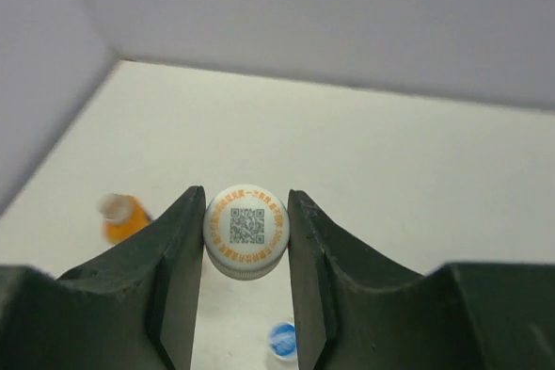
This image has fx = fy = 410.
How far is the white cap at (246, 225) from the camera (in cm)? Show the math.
Real span ≈ 3.0 cm
Opposite edges: (246, 185), (246, 280)
Span in the image = 280 - 185 = 95 px
Depth = focal length · real span / span in the image = 410 · 3.0 / 95 = 12.9 cm
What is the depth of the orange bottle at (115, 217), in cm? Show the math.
Real span ≈ 5.1 cm
Opposite edges: (103, 226), (139, 202)
Span in the image = √((139 - 103)² + (226 - 202)²) = 43 px
Depth = focal length · real span / span in the image = 410 · 5.1 / 43 = 48.6 cm
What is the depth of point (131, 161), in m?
0.79
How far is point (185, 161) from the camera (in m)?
0.75
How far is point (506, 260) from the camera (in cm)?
51.3
